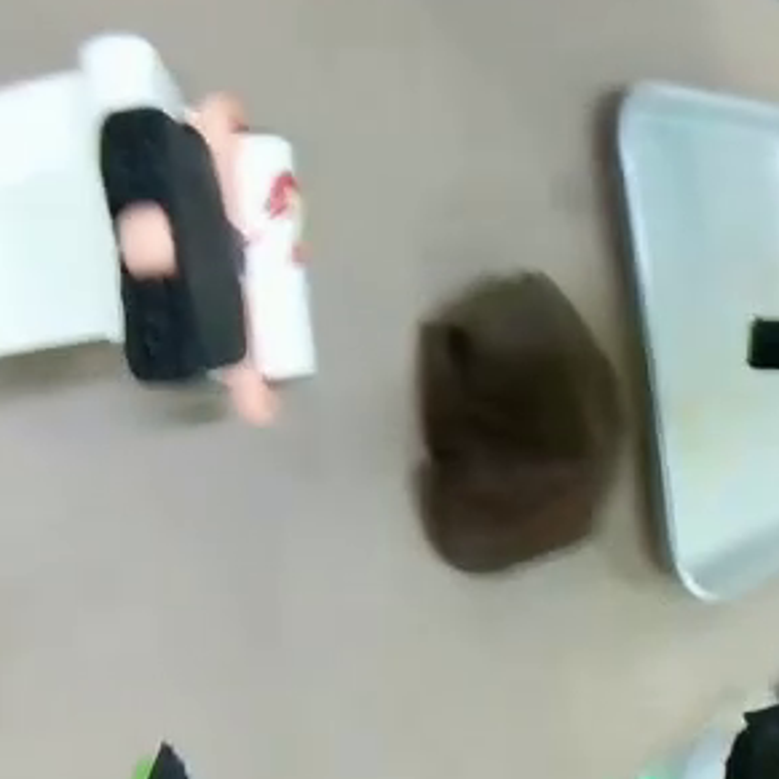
Q: Which vertical edge of the frame is the closest one to the roller, right or left?
Options: left | right
A: left
Q: Is less or more of the roller found on the photo's right half than on its left half?
Options: more | less
A: less
